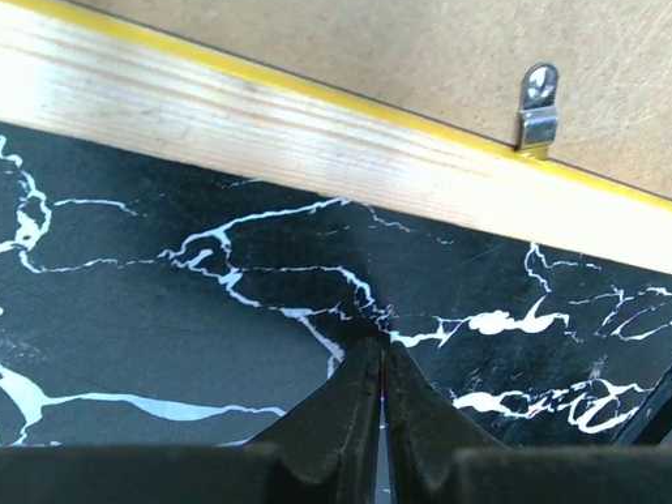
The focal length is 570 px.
Distance of the point at [281, 209] from the lens? (in millimetres)
=> 119 mm.
Distance of the point at [600, 156] from the lens? (in millimetres)
=> 121 mm.
Distance of the point at [163, 170] from the lens? (in millimetres)
=> 108 mm.
